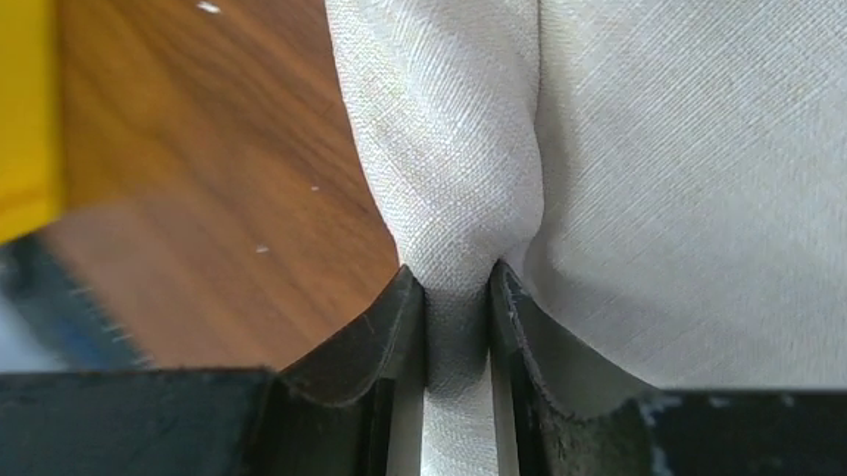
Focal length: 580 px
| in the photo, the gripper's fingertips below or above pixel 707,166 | below |
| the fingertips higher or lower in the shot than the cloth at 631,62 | lower |
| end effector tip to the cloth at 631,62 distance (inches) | 2.6 |
